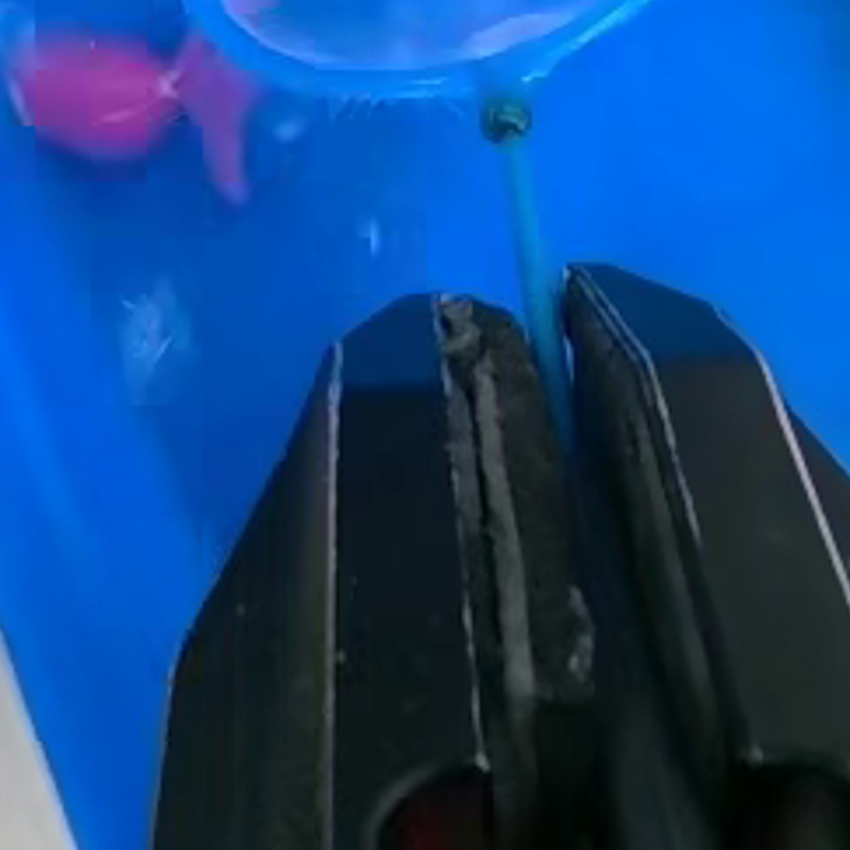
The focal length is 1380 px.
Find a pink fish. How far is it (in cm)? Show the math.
Position in the image: (103, 99)
Opposite edges: (13, 57), (247, 130)
Apparent size = √((247 - 13)² + (130 - 57)²) = 245 px
Real size ≈ 3.5 cm
Distance = focal length · real size / apparent size = 1380 · 3.5 / 245 = 19.7 cm
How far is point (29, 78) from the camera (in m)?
0.186
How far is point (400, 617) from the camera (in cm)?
6.0
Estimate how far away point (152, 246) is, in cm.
18.2
